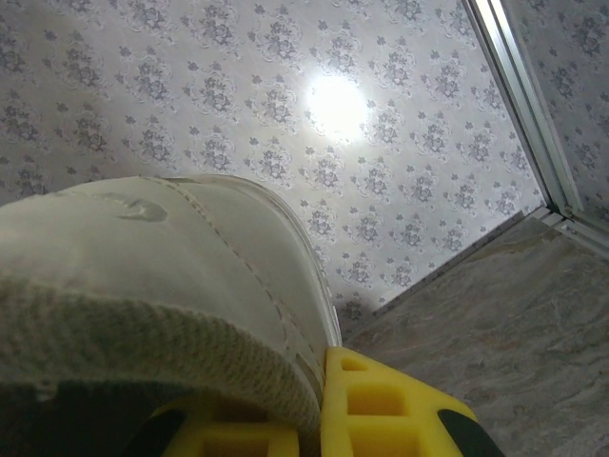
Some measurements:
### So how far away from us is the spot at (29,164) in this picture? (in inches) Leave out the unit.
20.5

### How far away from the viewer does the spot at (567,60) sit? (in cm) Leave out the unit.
47.1

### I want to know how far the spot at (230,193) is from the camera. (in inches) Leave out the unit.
3.4

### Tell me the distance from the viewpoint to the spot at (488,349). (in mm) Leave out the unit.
538

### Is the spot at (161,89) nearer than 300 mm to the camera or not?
nope

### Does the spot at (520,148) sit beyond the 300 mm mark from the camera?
yep

